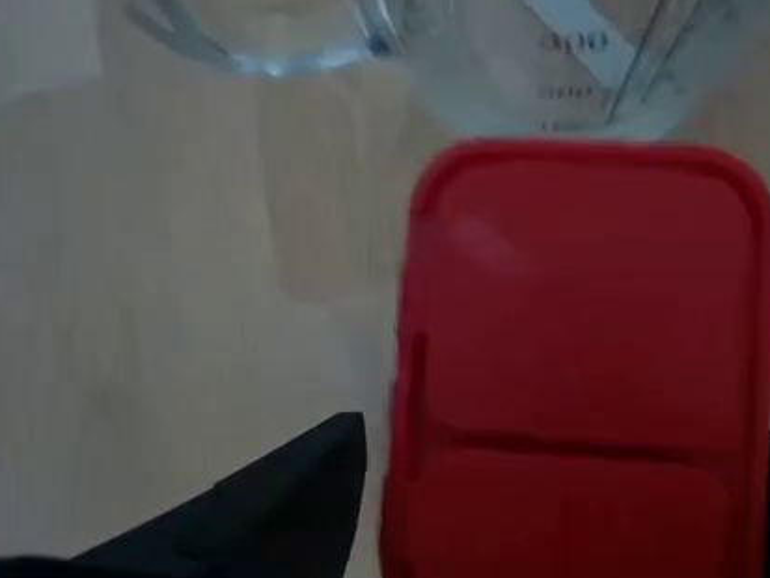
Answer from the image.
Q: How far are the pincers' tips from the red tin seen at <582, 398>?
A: Around 3.6 cm, I'd say.
